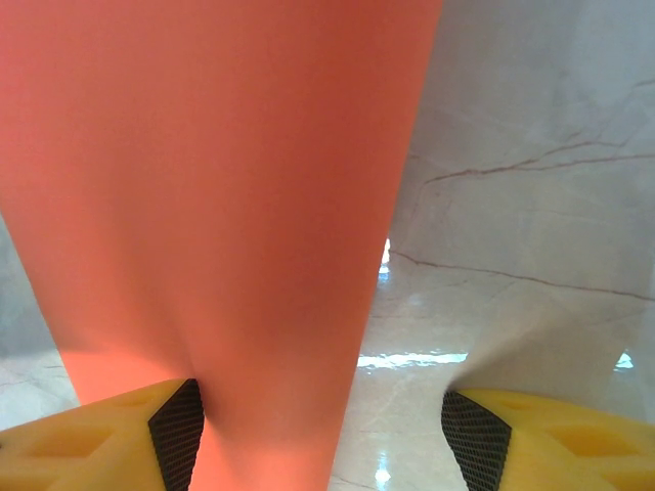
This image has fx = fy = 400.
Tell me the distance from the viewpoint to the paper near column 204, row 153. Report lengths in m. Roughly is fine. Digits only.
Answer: 0.07
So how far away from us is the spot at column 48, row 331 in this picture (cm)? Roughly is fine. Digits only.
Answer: 12
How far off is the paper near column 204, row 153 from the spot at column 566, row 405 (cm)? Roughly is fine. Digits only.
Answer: 8
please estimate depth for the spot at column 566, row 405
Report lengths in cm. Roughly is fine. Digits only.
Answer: 7
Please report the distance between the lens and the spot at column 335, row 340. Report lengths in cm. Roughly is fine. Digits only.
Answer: 8
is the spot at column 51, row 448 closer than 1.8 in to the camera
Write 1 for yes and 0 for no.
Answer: 0
